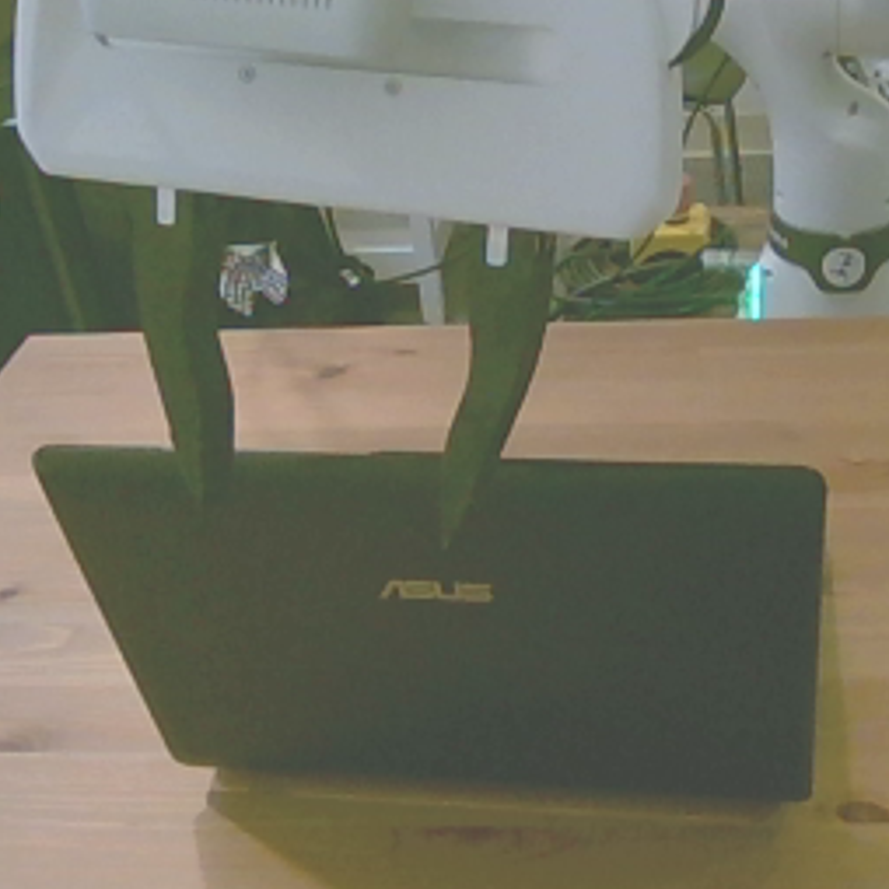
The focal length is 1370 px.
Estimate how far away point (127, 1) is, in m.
0.39
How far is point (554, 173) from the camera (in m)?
0.37
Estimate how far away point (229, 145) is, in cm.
39.0
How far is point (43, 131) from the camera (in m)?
0.40
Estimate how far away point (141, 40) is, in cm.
39.1
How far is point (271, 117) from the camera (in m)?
0.39
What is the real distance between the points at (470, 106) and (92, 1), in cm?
11.8
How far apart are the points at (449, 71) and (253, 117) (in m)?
0.06
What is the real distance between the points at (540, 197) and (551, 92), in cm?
2.8
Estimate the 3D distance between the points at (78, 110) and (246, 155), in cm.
5.5
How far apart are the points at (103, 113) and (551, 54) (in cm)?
13.7
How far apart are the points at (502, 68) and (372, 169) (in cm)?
4.7
